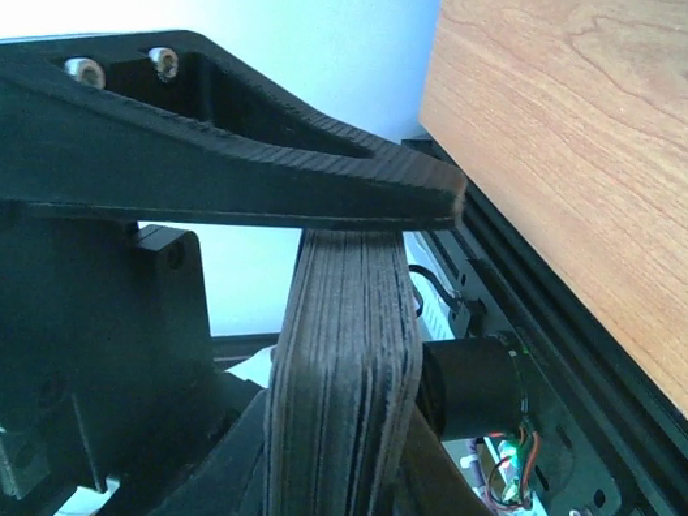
Q: Could you estimate how far point column 9, row 1 is from the camera in millimeters?
A: 414 mm.
Q: Which is the far one, point column 67, row 319 or point column 639, row 74?
A: Point column 639, row 74.
Q: Which one is farther, camera-wise: point column 441, row 207 or point column 433, row 334?
A: Point column 433, row 334.
Q: Find the depth of point column 261, row 157. (Unit: millimeters)
A: 72 mm.
Q: distance from point column 433, row 334 to point column 67, row 319 in millimeters?
A: 389 mm.
Q: i need the depth for point column 119, row 125
(Unit: millimeters)
A: 67 mm.
